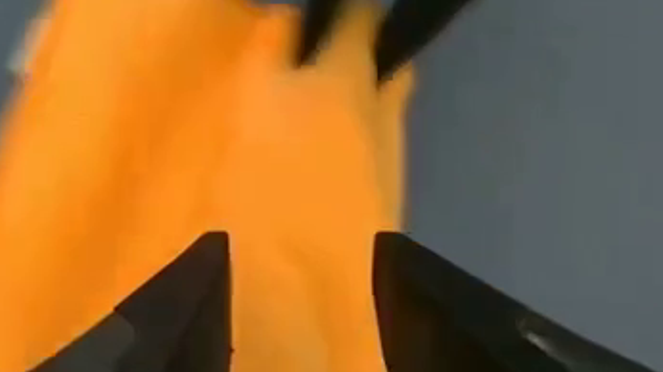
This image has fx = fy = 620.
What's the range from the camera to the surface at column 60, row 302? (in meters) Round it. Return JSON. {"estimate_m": 0.15}
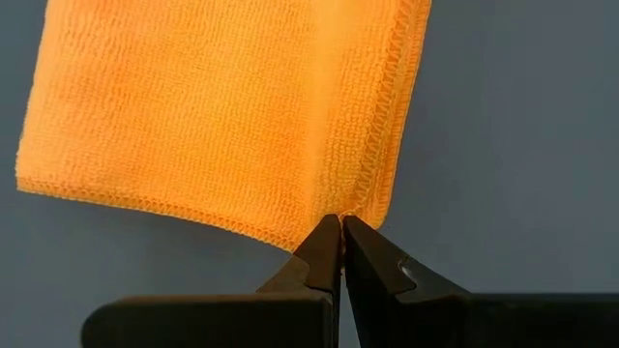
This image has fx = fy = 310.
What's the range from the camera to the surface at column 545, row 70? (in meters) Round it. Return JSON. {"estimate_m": 0.17}
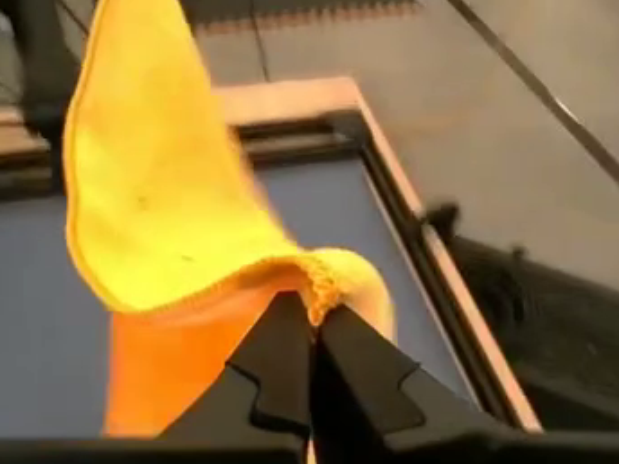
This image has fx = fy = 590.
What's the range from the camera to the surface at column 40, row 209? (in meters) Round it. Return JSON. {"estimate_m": 0.72}
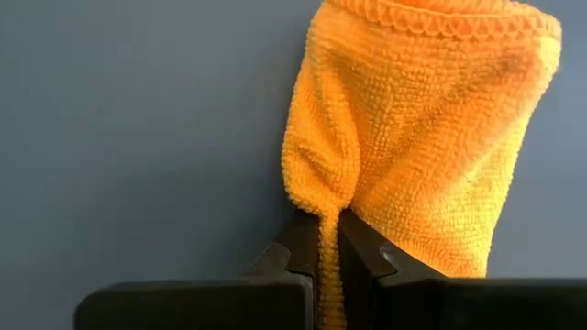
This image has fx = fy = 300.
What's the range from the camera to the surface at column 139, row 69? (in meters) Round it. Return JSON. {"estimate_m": 0.10}
